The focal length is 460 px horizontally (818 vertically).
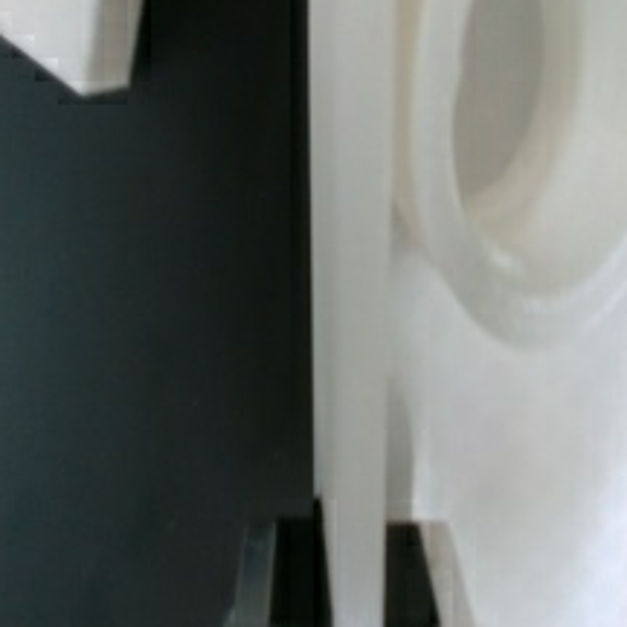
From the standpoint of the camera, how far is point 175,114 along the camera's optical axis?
12.8cm

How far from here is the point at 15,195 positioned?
13.0 centimetres

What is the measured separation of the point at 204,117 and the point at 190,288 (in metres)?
0.029

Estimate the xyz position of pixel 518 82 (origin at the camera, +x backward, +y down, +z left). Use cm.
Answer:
(-11.6, -3.3, -5.2)

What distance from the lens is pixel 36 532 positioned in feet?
0.487

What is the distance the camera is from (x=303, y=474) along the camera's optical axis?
14.6 centimetres

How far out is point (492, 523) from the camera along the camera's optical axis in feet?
0.460

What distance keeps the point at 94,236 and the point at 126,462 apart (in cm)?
4.1

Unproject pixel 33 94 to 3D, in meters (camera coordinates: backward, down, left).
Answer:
(-0.125, -0.034, 0.076)

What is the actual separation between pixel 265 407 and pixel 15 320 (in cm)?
7.5

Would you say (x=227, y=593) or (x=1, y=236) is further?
(x=227, y=593)

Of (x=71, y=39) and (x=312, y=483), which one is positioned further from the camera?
(x=312, y=483)

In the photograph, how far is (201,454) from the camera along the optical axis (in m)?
0.147

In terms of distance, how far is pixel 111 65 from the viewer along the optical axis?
0.113 m

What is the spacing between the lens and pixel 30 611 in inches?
6.04

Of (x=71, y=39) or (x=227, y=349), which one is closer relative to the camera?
(x=71, y=39)

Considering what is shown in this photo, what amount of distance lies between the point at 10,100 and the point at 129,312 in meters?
0.044

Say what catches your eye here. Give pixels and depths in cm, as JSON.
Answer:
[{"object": "round corner socket", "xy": [526, 134], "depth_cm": 11.8}]
